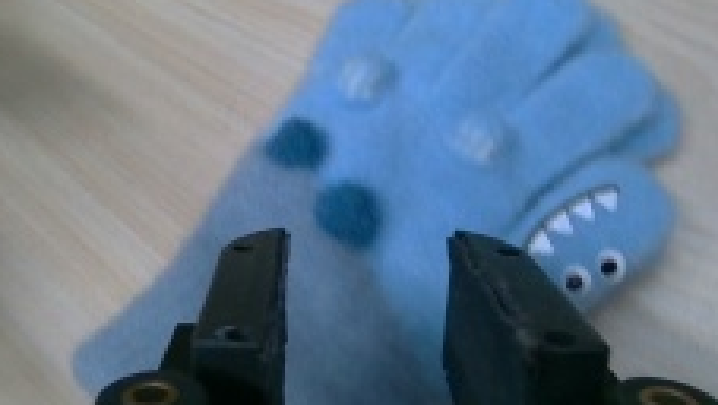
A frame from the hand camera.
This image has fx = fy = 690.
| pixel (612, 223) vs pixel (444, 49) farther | pixel (444, 49) |
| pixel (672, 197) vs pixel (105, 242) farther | pixel (105, 242) |
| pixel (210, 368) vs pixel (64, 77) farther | pixel (64, 77) |
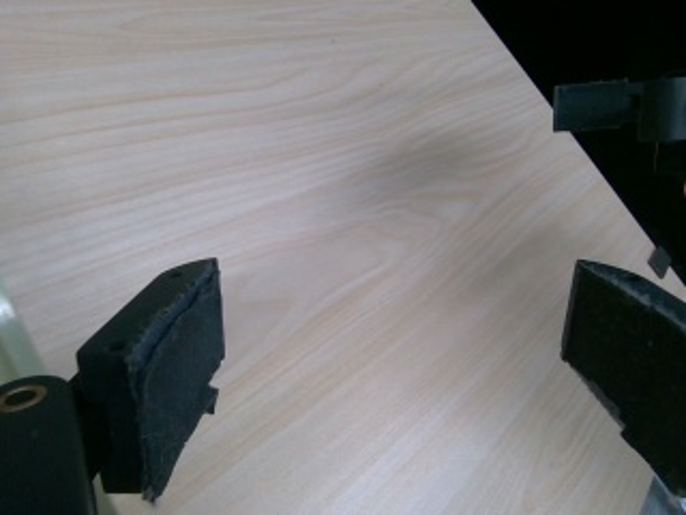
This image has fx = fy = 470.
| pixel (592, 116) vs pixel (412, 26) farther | pixel (412, 26) |
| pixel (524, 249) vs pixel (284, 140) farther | pixel (524, 249) |
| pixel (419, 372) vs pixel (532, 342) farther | pixel (532, 342) |
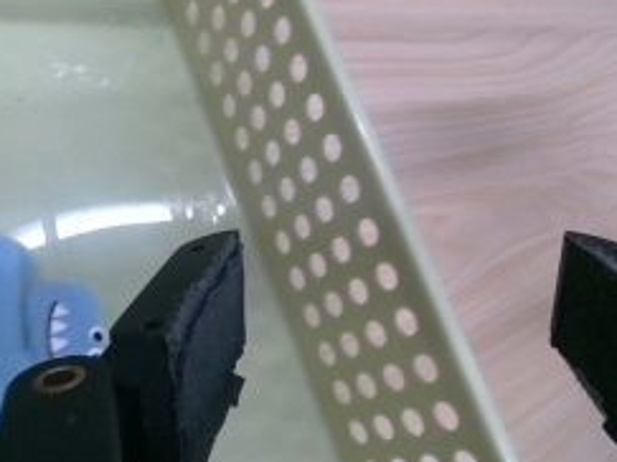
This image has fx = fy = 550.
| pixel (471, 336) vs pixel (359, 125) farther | pixel (471, 336) |
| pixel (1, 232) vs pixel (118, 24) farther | pixel (118, 24) |
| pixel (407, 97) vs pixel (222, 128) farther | pixel (407, 97) |
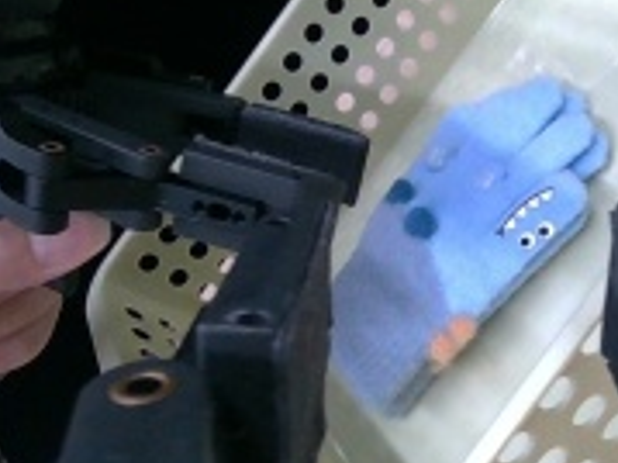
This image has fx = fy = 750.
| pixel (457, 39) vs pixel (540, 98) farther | pixel (457, 39) |
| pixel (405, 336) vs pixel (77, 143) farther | pixel (405, 336) |
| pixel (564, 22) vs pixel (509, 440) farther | pixel (564, 22) |
